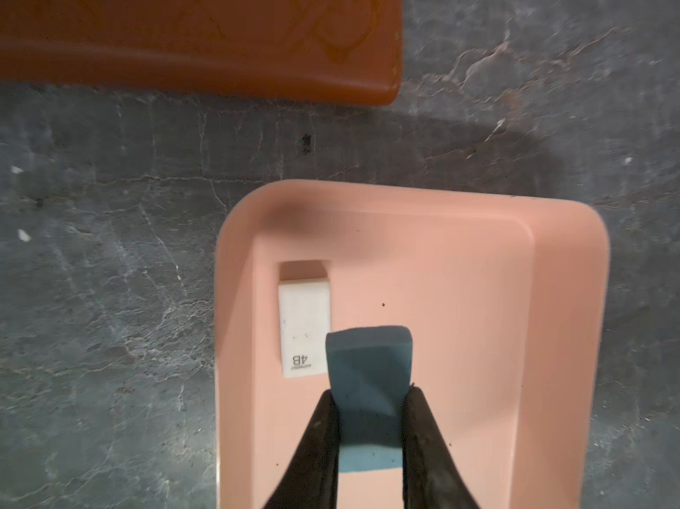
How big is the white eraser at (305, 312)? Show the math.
Actual size: about 4.4 cm
Endpoints: (304, 279), (308, 375)
Size in pixels = sqrt((308 - 304)^2 + (375 - 279)^2) = 96 px
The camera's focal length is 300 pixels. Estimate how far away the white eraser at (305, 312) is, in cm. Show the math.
Distance from the camera = focal length * actual size / size in pixels = 300 * 4.4 / 96 = 13.8 cm
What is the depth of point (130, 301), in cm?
13.0
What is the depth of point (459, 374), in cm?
17.7
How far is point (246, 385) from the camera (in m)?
0.142
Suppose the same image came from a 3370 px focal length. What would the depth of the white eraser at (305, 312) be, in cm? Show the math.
Distance from the camera = focal length * actual size / size in pixels = 3370 * 4.4 / 96 = 154.5 cm
